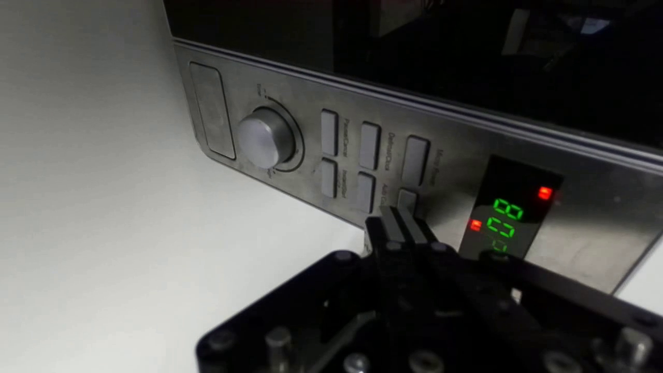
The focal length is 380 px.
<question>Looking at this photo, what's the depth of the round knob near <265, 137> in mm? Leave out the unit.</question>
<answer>192</answer>
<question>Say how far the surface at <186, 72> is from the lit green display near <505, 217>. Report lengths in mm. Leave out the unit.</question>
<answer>185</answer>
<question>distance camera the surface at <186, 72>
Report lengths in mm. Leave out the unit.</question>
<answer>220</answer>
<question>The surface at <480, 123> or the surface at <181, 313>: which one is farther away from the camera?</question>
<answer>surface at <181, 313></answer>
